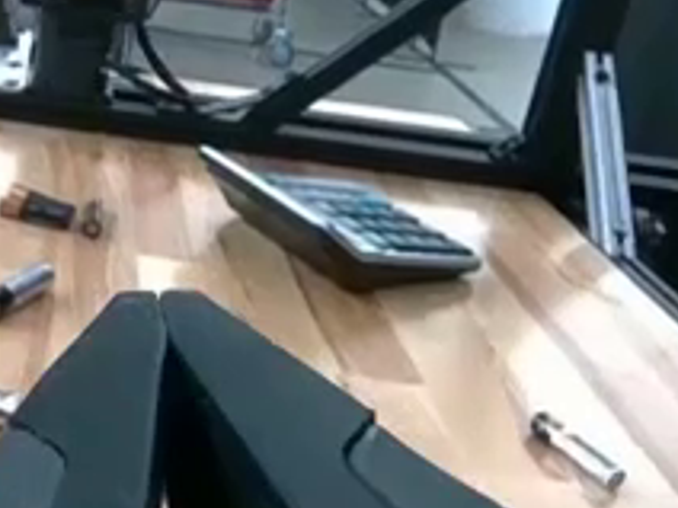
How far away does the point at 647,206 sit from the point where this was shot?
about 85.3 centimeters
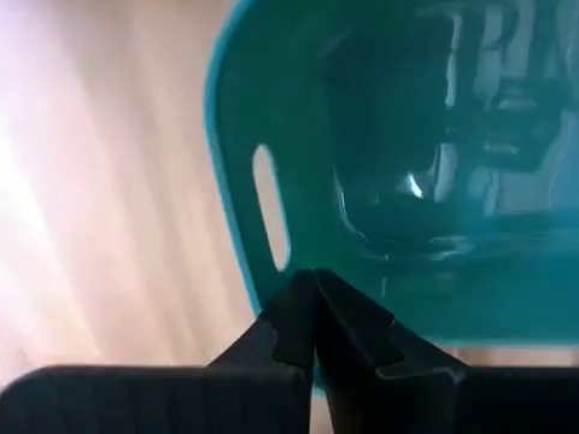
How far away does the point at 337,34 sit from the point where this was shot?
about 12.0 centimeters
